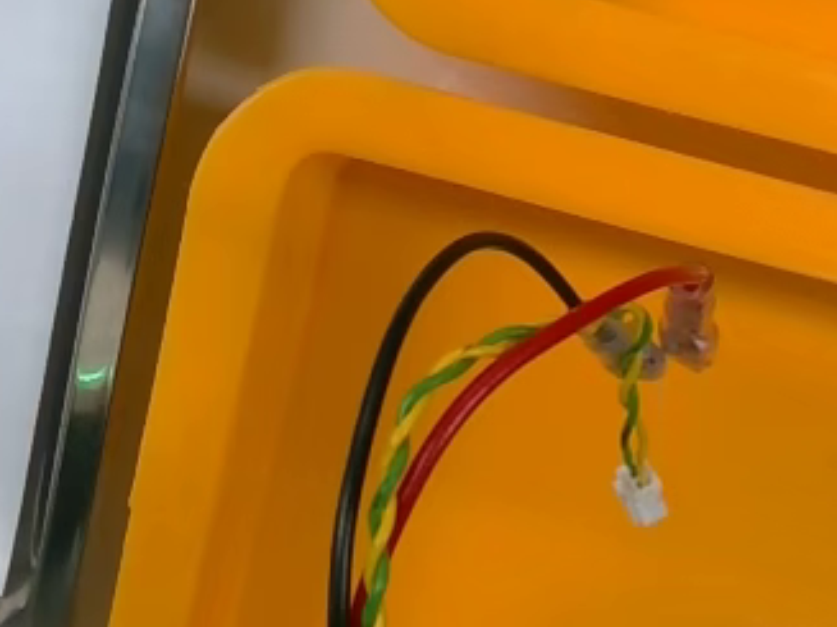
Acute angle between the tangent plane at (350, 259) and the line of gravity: 88 degrees
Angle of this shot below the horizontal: 76 degrees
